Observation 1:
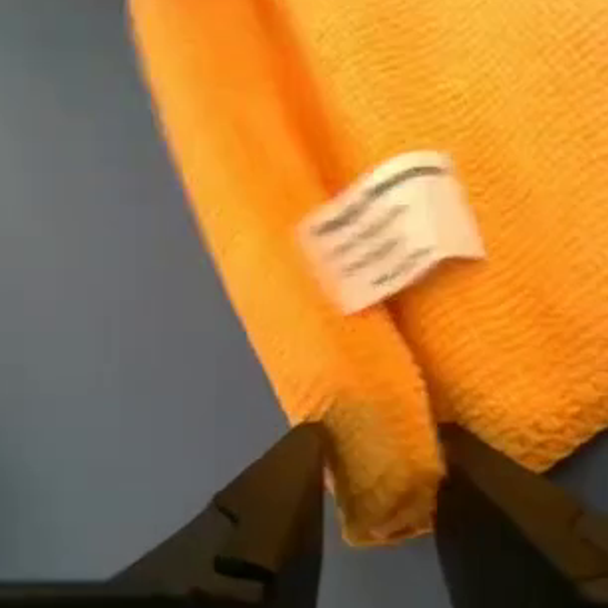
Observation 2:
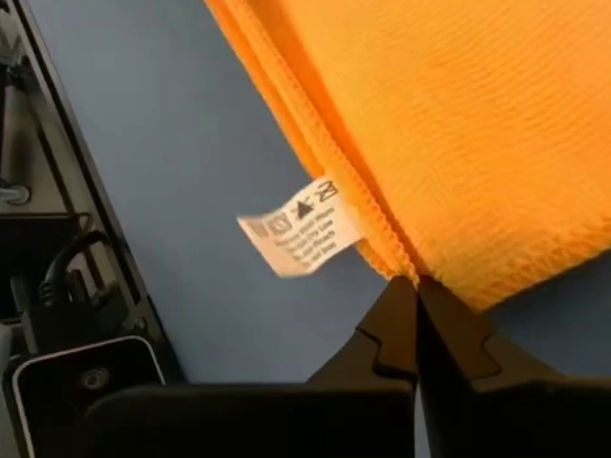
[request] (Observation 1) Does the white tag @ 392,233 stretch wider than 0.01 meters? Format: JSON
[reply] {"value": true}
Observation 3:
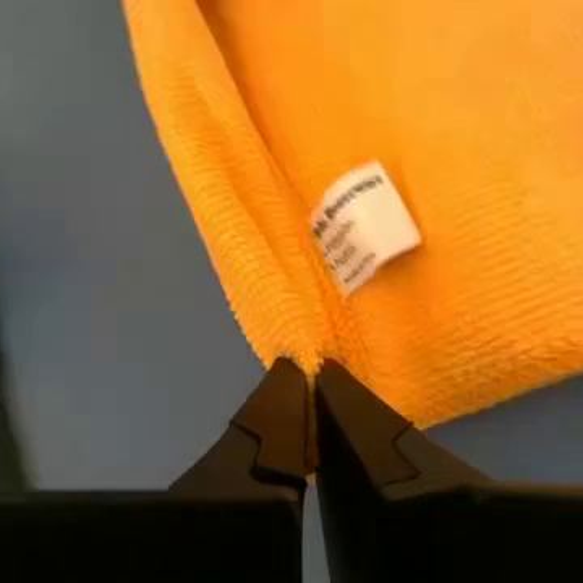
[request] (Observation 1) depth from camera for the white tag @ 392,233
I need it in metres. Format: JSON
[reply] {"value_m": 0.106}
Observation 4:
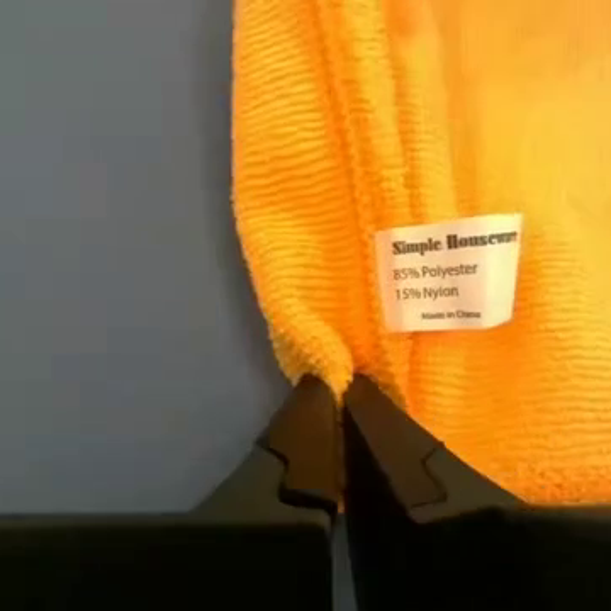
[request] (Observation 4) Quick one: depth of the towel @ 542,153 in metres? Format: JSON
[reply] {"value_m": 0.118}
